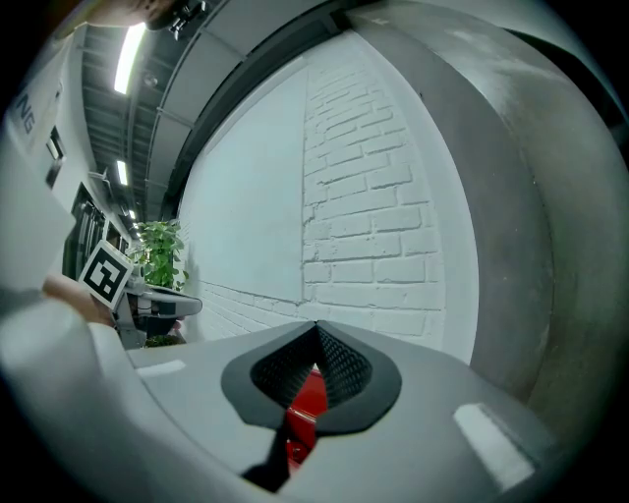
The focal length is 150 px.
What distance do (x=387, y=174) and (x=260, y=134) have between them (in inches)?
33.31

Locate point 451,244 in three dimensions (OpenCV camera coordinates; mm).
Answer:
(290, -9, 251)

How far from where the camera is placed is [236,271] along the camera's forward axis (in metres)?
0.690

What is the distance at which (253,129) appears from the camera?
85.1cm

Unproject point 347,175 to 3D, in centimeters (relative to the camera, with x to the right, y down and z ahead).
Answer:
(9.7, -22.1, 41.7)

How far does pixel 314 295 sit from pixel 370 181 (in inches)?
14.38

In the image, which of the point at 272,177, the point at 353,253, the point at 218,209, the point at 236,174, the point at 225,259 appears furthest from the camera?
the point at 218,209

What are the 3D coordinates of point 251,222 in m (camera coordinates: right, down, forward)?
(-0.301, -0.121, 0.658)

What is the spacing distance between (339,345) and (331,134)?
61.8 cm

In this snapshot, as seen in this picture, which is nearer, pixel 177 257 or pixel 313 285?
pixel 313 285

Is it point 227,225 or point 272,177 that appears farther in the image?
point 227,225

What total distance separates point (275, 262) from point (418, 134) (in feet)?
2.012

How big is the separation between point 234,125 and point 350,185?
1.622 metres

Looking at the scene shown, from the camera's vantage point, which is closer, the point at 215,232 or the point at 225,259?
the point at 225,259

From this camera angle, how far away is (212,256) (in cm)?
88.9

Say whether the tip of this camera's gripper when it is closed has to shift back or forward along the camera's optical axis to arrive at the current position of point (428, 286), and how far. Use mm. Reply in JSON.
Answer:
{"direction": "forward", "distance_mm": 170}

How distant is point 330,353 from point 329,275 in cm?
32.9

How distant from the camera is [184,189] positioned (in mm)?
2432

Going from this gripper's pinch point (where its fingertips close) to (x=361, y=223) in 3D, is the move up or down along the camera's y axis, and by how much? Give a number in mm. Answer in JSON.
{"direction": "up", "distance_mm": 119}

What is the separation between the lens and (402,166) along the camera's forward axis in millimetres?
330

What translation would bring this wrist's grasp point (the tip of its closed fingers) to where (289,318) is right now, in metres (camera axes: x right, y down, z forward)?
(-0.081, 0.188, 0.368)

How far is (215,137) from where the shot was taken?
51.93 inches

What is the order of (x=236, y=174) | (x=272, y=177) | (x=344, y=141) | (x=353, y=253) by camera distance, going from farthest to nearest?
(x=236, y=174)
(x=272, y=177)
(x=344, y=141)
(x=353, y=253)

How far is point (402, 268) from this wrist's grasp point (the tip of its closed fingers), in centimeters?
29.4

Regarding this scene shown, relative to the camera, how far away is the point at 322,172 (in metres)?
0.467

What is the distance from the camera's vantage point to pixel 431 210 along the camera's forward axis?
0.939 ft

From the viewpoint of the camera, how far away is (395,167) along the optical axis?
13.39 inches
